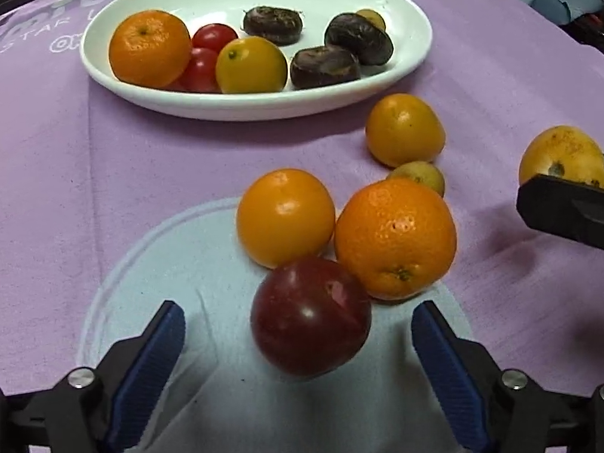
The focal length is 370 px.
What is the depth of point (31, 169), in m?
0.17
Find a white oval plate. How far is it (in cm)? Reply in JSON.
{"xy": [392, 7], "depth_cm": 27.3}
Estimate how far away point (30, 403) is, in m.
0.06
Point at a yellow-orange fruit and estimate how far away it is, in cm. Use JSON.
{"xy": [405, 128], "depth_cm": 16.2}
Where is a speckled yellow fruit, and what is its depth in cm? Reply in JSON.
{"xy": [563, 158], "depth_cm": 9.8}
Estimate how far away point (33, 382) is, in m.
0.11
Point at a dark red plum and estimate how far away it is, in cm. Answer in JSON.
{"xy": [309, 316], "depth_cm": 10.2}
